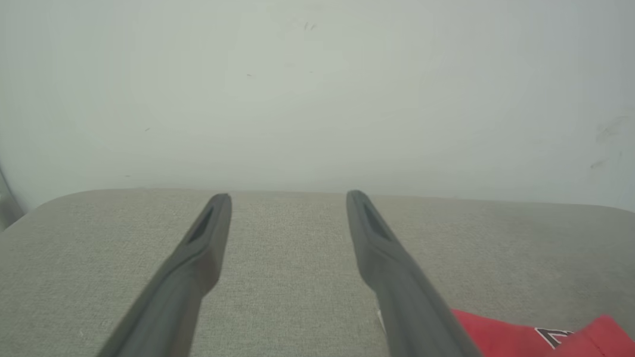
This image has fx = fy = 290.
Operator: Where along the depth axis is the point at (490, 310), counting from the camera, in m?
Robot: Close to 0.302 m.
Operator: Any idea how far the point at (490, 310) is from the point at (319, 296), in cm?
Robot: About 17.4 cm apart.
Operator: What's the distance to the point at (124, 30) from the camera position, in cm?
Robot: Roughly 50.4 cm.
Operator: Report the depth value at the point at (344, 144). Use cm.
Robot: Depth: 64.3 cm.
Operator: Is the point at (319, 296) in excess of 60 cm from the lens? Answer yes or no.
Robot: no
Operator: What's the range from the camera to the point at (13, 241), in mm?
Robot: 340 mm, roughly.
